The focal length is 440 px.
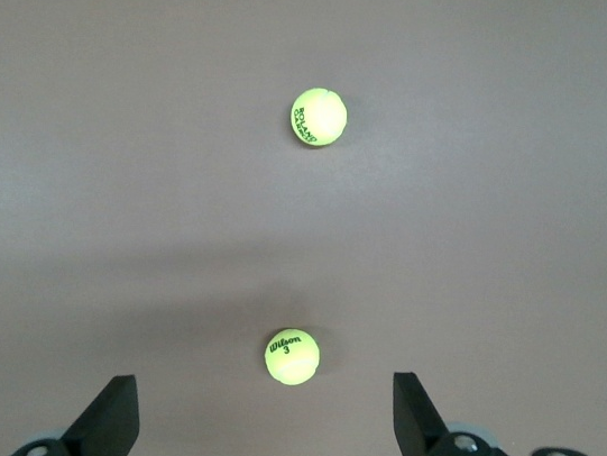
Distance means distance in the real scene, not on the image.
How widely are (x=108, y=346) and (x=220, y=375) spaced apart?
159mm

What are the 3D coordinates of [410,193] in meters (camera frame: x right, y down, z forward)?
(0.141, -0.045, 0.576)

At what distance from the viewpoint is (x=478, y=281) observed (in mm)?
591

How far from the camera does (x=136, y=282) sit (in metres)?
0.579

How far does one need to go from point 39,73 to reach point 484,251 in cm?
62.8

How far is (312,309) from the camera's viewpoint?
0.591m

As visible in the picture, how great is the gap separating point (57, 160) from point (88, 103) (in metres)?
0.084

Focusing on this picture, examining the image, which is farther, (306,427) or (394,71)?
(306,427)

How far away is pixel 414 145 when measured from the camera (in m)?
0.569

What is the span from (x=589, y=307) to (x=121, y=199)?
649mm

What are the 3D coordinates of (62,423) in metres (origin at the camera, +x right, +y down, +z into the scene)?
(-0.337, 0.273, 0.597)

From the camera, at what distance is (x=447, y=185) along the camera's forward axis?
57.6 cm

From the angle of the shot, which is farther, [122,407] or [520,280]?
[520,280]

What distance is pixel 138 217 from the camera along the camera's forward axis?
0.570 m

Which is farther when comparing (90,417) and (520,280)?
(520,280)

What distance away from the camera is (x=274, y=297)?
1.927 ft

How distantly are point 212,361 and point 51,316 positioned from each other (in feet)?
0.747

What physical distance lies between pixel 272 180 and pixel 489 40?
0.333 meters

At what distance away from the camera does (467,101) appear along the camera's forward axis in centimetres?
56.5

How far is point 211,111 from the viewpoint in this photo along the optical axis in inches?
21.96

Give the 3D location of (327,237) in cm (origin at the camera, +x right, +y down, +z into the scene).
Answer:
(3.1, 1.2, 58.0)
